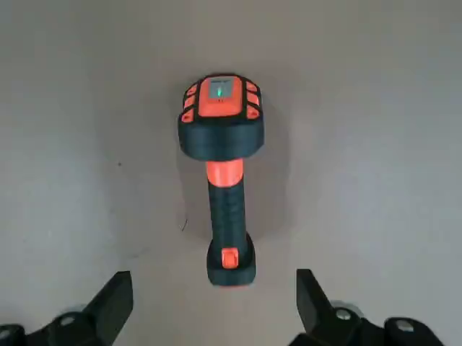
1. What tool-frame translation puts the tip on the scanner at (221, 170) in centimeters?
0.0cm to the right, 4.9cm up and 7.4cm forward
